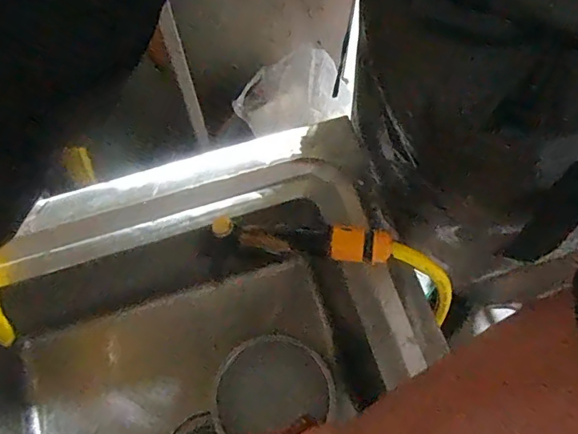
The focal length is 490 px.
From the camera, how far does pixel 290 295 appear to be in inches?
27.85

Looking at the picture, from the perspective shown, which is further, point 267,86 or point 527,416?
point 267,86

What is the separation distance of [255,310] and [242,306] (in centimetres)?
1.9

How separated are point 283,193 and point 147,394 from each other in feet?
1.14

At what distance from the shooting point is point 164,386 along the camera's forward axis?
663 mm

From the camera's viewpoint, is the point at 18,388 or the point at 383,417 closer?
the point at 383,417

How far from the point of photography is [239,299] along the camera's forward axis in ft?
2.30

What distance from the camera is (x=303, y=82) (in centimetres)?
102.5

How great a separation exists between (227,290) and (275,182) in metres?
0.23

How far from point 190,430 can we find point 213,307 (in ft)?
0.54

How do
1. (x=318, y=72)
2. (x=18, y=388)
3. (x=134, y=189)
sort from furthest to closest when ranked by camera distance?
(x=318, y=72) > (x=18, y=388) > (x=134, y=189)

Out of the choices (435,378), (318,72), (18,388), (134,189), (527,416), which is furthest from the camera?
(318,72)

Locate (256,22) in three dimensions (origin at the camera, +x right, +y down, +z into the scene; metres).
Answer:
(-0.067, -0.399, 1.017)

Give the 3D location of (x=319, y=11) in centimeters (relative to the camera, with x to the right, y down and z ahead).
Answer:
(6.2, -42.3, 102.2)

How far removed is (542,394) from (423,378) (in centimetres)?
7.0

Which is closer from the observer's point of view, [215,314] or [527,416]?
[527,416]

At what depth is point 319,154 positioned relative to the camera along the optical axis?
534 mm

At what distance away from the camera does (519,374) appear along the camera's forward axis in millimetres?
275

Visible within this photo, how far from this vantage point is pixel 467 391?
0.949 ft

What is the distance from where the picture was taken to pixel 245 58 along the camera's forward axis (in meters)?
1.04

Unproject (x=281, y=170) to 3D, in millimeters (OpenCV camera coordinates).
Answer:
(-8, -51, 532)

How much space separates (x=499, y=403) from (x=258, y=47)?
0.91 m

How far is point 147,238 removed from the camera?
512 millimetres
